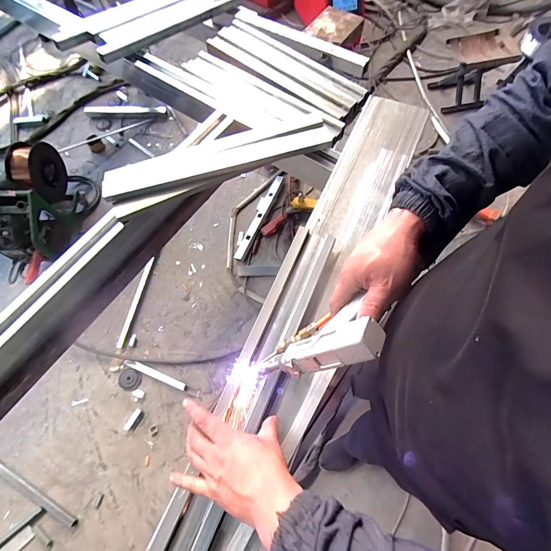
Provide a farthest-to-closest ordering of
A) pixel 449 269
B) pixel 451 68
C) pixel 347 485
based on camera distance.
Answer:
pixel 451 68 > pixel 347 485 > pixel 449 269

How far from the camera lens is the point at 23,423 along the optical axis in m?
1.287

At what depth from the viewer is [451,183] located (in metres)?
0.366

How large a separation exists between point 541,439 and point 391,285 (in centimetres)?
20.6

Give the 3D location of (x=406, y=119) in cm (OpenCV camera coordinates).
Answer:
(30.5, -36.2, 75.3)

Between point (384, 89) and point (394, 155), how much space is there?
1564 millimetres

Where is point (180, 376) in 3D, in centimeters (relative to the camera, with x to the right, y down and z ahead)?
(-39.5, 41.7, 134.1)

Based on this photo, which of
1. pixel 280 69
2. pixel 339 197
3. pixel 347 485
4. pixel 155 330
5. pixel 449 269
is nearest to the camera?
pixel 449 269

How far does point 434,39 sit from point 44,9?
2.120 m

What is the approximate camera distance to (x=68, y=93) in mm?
1980

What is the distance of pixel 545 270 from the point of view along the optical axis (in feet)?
0.669

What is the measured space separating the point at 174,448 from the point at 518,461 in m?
1.317

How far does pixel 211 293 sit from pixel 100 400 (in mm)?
630

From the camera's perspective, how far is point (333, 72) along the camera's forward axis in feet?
3.218

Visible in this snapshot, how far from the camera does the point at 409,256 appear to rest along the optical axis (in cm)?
37.3

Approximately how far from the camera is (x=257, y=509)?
34.5 cm

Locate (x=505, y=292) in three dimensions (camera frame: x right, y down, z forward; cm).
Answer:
(16.1, 1.2, 22.6)

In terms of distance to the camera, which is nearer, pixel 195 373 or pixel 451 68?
pixel 195 373

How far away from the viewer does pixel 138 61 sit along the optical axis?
3.164ft

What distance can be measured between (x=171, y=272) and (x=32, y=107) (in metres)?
1.450

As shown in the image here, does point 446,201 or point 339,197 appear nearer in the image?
point 446,201

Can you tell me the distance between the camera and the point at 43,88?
6.573 feet

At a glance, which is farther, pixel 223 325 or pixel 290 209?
pixel 290 209
